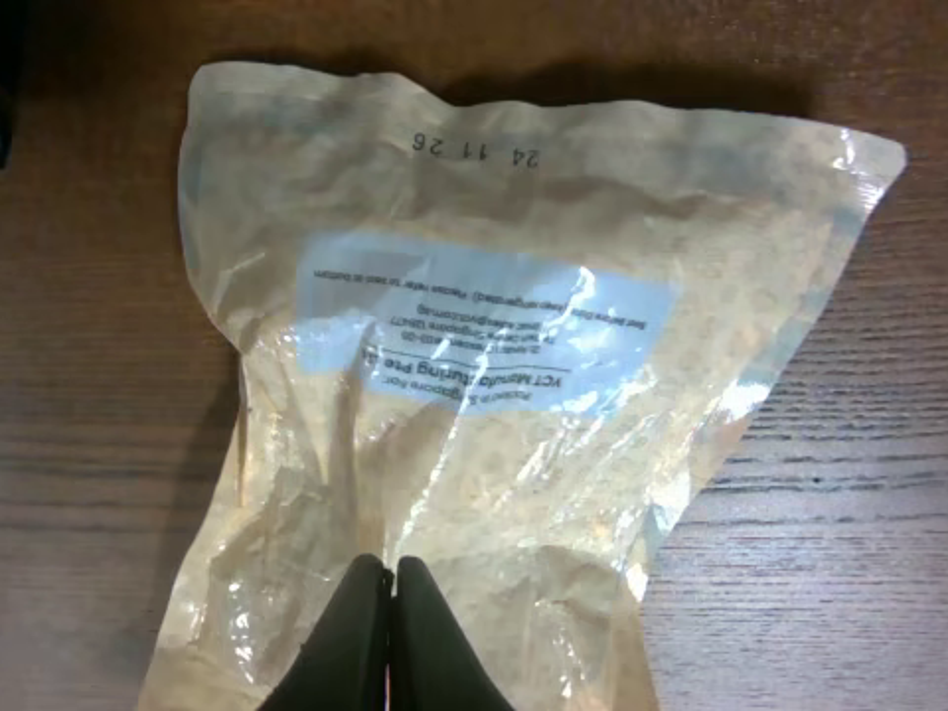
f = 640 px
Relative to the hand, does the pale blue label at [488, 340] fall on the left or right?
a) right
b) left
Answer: a)
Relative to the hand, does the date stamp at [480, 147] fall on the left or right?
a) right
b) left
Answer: a)
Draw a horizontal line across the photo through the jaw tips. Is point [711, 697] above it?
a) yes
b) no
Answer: b)
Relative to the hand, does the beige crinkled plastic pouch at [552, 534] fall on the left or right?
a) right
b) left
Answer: a)
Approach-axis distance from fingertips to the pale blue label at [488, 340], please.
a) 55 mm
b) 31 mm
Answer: a)
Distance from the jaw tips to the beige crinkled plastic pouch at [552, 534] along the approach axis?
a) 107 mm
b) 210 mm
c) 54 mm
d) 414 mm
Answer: c)
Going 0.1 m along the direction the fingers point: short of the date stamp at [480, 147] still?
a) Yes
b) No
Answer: b)
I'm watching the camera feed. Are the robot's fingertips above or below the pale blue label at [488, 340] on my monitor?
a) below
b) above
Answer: a)
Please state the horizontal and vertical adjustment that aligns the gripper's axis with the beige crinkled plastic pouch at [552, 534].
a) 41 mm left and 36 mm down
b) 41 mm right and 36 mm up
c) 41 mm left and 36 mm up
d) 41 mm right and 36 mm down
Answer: d)
